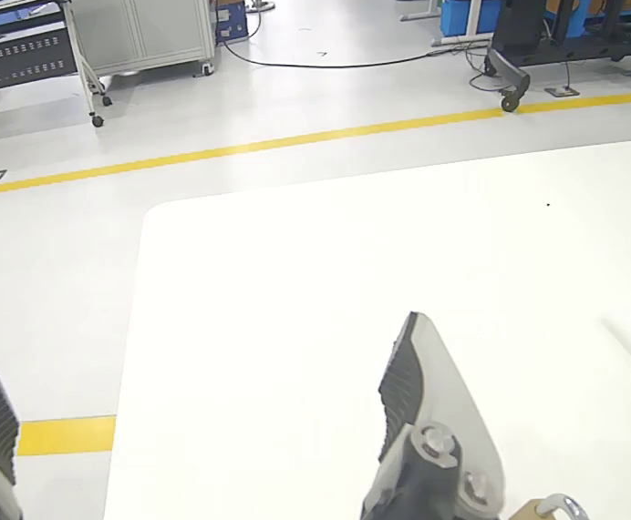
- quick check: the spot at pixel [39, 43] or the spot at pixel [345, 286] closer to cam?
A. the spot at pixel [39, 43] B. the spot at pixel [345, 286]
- B
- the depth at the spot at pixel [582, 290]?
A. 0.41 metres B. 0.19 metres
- A
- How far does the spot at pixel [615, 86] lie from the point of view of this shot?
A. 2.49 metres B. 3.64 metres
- A
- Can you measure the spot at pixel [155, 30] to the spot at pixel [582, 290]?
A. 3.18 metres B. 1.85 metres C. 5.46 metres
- A
